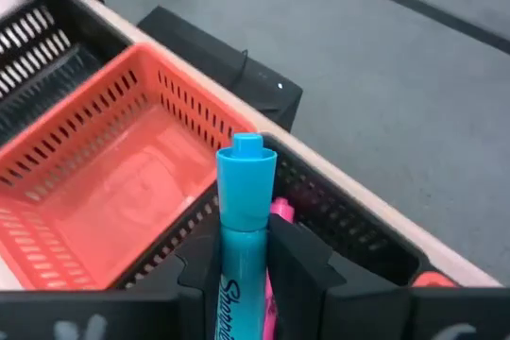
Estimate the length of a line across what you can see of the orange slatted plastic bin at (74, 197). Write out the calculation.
Real size ~ 15.1 cm
Edges: (3, 259), (206, 90)
Size in pixels = sqrt((206 - 3)**2 + (259 - 90)**2) = 264 px
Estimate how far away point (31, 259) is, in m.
0.17
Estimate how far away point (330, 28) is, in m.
1.35
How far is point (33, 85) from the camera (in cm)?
27.9
